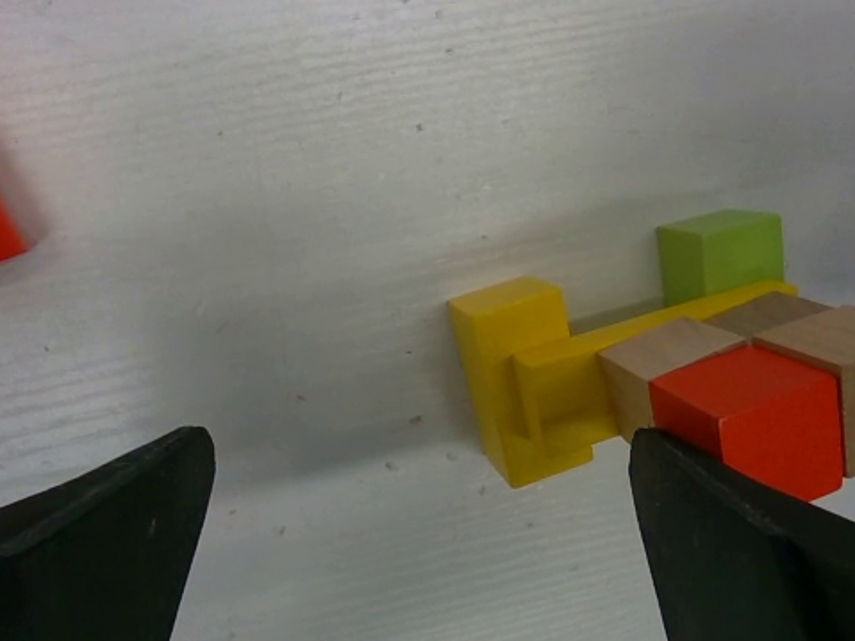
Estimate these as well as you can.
To guard the green block at pixel (720, 250) against a sideways collision with the yellow block at pixel (566, 402), on which side of the green block at pixel (720, 250) should a bumper go, right or left?
Left.
If a waterline drawn on the image rose steadily from its bottom edge, which of the red cube at pixel (752, 406) or the green block at pixel (720, 250) would it reach first?
The red cube.
If this photo were rotated 180 degrees, would the green block at pixel (720, 250) end up right of centre?
No.
Going left to right through the image, is the red cube at pixel (752, 406) the first of the yellow block at pixel (566, 402) and the red cube at pixel (752, 406) you would count?
No.
Of two statements, 'the red cube at pixel (752, 406) is left of the centre' and 'the red cube at pixel (752, 406) is right of the centre', which is false, the first or the second?
The first.
